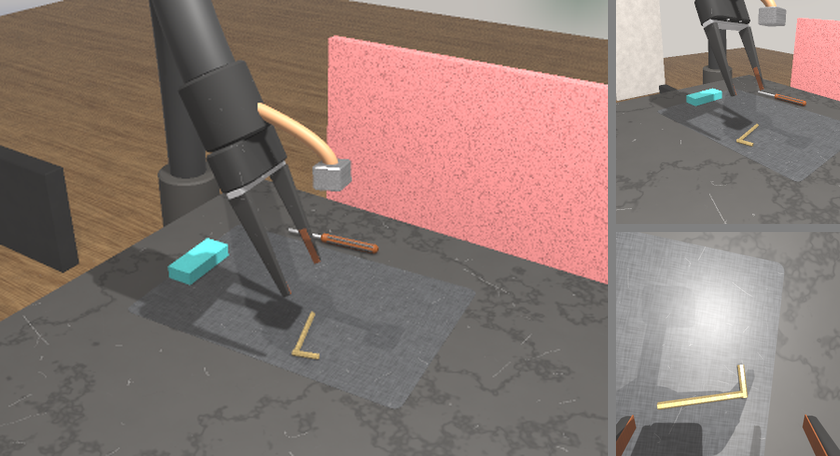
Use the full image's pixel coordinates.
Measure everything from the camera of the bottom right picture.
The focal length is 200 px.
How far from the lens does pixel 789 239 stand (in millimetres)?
201

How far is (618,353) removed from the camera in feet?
0.55

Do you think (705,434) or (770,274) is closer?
(705,434)

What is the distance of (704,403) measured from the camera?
17.3cm

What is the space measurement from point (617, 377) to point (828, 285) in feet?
0.69

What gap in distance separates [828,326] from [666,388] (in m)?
0.16

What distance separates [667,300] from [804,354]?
0.440ft

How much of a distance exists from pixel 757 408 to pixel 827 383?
7.1cm

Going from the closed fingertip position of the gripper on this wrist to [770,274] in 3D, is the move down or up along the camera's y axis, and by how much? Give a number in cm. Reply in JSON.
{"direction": "up", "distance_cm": 10.4}

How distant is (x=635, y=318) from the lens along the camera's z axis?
0.17 meters

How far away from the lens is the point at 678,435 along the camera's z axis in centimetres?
16.8

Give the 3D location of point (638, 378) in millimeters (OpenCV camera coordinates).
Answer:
(-74, 28, 168)

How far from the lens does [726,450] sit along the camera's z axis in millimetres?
172

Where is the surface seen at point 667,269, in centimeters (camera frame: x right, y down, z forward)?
(-5.4, -6.6, 18.1)

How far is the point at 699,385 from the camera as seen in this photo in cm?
17.4

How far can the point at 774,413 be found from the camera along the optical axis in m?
0.18

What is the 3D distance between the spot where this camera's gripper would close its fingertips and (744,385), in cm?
7.8

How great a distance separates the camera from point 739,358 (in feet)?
0.59

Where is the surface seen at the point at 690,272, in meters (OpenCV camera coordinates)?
(-0.034, -0.064, 0.183)

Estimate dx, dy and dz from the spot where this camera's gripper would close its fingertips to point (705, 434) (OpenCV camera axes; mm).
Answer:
(-15, 39, 72)

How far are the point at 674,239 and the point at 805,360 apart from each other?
16.4cm

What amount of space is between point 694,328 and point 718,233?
93 millimetres
